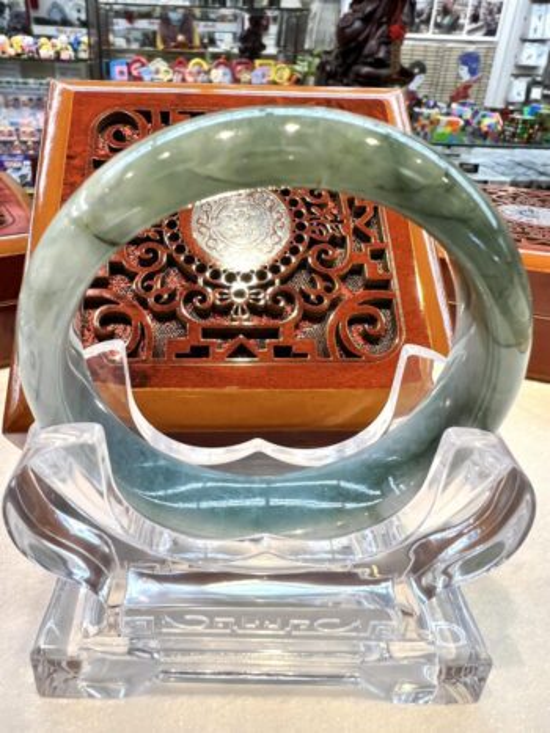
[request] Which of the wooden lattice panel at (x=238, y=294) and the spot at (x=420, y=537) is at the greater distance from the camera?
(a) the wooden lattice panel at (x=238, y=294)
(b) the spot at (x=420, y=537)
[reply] a
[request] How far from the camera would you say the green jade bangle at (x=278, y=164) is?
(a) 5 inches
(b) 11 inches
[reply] a
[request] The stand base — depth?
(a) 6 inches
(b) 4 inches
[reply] a
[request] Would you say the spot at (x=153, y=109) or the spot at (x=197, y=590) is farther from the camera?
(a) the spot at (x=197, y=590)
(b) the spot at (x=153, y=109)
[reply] b
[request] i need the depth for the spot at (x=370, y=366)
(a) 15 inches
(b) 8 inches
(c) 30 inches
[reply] b
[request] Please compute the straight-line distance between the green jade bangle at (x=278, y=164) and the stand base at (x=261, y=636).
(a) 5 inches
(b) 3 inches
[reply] b
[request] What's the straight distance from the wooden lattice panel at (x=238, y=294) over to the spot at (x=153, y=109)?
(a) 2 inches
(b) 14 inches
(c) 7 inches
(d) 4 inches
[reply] a
